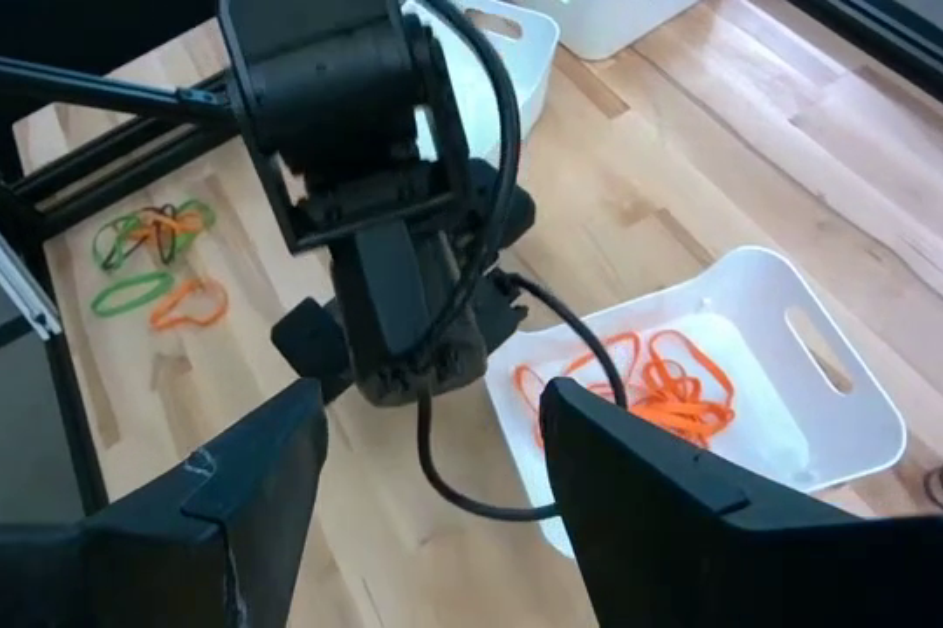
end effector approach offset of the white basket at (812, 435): 21.4 cm
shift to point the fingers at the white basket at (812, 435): right: 26.2 cm and down: 14.5 cm
